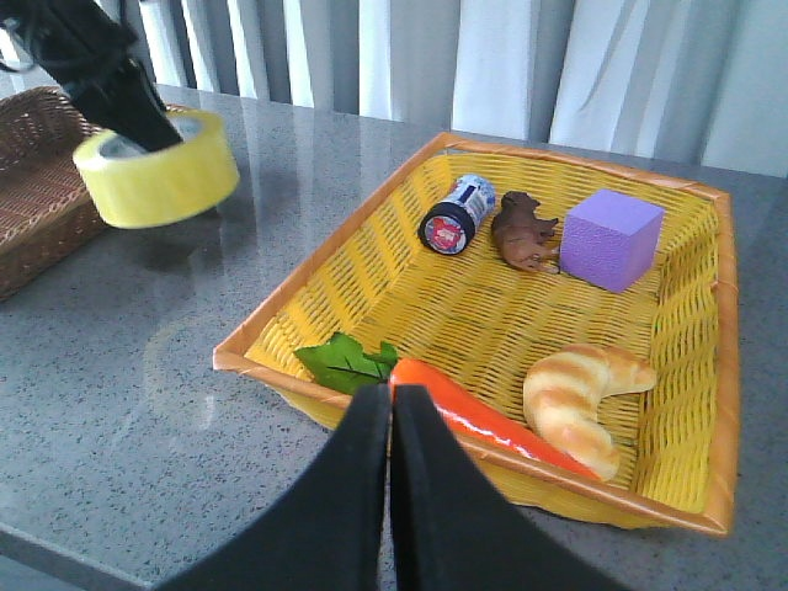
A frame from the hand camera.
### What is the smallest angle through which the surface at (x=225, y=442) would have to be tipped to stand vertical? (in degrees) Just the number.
90

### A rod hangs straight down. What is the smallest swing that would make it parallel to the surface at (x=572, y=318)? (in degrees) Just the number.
89

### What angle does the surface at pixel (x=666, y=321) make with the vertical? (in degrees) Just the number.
30

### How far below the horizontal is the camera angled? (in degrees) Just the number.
38

